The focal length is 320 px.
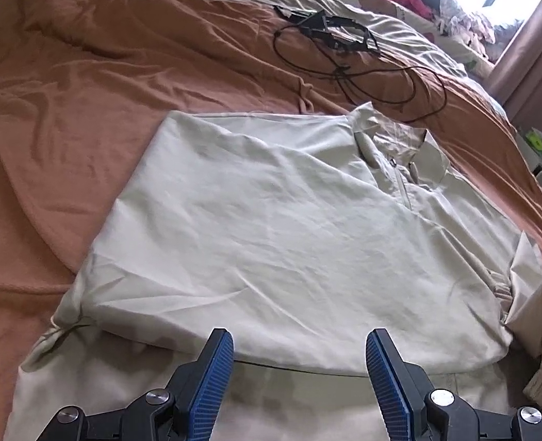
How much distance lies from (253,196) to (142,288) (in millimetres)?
147

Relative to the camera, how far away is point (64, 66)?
15.67 inches

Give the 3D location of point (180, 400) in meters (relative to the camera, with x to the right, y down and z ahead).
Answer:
(-0.026, 0.048, 0.073)

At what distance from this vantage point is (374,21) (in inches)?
37.28

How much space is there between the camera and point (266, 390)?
18.8cm

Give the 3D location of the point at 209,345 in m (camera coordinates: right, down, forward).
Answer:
(-0.022, 0.043, 0.103)

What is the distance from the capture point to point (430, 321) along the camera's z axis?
26.1 cm

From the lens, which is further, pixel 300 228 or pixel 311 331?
pixel 300 228

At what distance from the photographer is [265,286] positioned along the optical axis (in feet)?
0.79

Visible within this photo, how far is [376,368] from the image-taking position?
3.80 inches

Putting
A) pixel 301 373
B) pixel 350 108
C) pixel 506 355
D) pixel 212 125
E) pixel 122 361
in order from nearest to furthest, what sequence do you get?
pixel 122 361 < pixel 301 373 < pixel 506 355 < pixel 212 125 < pixel 350 108

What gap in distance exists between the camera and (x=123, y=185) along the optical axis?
0.29 metres

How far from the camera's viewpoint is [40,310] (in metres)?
0.18

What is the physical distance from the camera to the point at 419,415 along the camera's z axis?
0.06 m

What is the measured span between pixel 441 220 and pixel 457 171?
6.39 inches

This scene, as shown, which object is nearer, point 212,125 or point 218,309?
point 218,309

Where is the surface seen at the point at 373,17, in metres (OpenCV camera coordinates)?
(0.357, -0.763, 0.958)

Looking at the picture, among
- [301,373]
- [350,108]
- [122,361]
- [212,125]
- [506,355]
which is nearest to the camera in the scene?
[122,361]

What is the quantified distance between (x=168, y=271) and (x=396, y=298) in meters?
0.20

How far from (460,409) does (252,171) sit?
296 mm

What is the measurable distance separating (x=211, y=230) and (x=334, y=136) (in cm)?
23.6

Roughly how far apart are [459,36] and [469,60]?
0.449ft

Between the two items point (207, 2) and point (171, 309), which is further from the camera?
point (207, 2)
